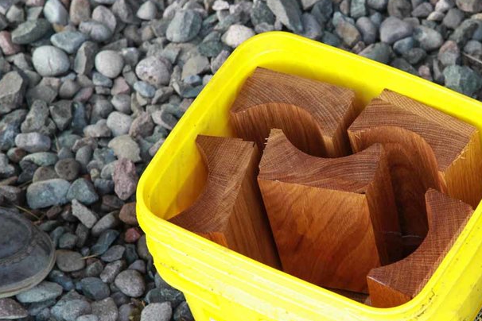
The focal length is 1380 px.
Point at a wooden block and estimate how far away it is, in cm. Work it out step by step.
Location: (330, 212)
Edges: (270, 136), (371, 268)
Size in pixels = sqrt((371 - 270)**2 + (268 - 136)**2) = 166 px
Real size ~ 14.3 cm
Depth = focal length * real size / size in pixels = 1380 * 14.3 / 166 = 118.9 cm
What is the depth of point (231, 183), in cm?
117.8
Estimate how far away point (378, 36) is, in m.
1.637
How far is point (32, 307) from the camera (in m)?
1.408
